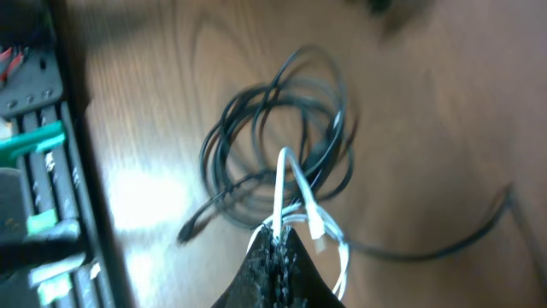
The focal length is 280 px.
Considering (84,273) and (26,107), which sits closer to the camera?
(84,273)

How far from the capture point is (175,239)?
11.06 inches

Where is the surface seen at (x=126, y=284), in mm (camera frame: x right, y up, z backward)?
(-142, -130, -271)

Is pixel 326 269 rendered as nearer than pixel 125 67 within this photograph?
Yes

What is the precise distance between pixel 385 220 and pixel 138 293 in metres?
0.259

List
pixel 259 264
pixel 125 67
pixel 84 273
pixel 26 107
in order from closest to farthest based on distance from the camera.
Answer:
pixel 259 264, pixel 84 273, pixel 26 107, pixel 125 67

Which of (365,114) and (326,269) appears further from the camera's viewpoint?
(365,114)

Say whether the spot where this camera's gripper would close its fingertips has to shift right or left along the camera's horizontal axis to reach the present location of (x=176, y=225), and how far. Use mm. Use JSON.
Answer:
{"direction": "left", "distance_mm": 97}

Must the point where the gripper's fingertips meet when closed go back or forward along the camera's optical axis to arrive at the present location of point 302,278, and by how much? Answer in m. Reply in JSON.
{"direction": "back", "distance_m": 0.029}

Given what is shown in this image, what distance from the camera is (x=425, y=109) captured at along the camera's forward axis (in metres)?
0.314

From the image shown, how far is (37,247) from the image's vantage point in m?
0.233

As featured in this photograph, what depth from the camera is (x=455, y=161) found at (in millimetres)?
300

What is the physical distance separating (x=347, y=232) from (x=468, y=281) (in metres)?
0.127

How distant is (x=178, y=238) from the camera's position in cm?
28.1

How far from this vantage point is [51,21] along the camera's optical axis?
311 millimetres

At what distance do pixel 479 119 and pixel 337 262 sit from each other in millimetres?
227

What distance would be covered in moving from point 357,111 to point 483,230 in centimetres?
17.8

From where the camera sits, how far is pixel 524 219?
286 mm

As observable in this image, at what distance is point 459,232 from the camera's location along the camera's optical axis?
28.3cm

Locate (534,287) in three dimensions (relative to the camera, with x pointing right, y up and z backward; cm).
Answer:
(25.9, -13.3, -27.2)

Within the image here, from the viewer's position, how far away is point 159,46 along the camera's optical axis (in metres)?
0.331

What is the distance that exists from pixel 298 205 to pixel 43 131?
269mm

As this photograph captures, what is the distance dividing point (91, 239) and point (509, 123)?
45.9 centimetres

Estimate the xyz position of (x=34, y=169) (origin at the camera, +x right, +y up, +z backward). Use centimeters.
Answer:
(-23.8, -1.7, -27.7)

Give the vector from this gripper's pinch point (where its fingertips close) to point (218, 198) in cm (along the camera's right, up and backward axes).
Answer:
(-5.4, -1.2, -19.0)

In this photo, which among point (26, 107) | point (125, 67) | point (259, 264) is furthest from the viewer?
point (125, 67)

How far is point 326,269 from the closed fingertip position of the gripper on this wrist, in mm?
205
